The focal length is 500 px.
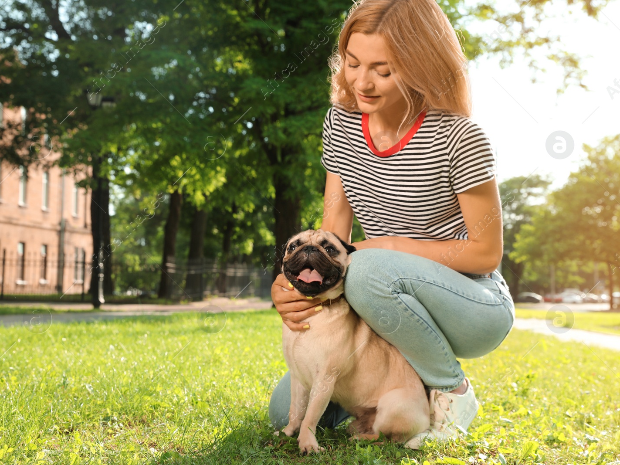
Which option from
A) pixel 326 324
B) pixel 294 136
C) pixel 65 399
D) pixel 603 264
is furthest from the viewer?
pixel 603 264

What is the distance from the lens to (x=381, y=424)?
2573mm

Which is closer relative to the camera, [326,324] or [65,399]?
[326,324]

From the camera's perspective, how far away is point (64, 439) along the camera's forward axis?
2.63m

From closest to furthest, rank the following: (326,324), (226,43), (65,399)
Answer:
(326,324) < (65,399) < (226,43)

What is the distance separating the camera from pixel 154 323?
9.22 m

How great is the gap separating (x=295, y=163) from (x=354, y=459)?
37.0 feet

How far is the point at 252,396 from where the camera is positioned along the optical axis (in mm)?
3692

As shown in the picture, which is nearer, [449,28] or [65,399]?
[449,28]

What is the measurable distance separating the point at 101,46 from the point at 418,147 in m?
13.6

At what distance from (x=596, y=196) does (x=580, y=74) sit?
21457 millimetres

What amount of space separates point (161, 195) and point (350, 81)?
60.9 feet

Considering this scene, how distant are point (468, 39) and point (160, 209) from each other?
2227cm

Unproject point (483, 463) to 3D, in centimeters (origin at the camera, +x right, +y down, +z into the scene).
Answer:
(87, 115, 251)

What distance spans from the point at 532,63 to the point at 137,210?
31.5 metres

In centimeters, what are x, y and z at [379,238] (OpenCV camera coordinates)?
(40, 3, 284)

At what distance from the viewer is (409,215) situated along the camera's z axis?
2789 millimetres

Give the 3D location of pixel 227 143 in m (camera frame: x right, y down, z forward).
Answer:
(-2.34, -2.52, 13.99)

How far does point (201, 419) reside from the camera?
3.04 metres

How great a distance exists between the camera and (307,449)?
2494 mm

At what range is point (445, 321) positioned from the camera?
2.60 meters

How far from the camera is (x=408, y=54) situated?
2.49 meters

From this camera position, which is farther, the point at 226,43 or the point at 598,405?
the point at 226,43
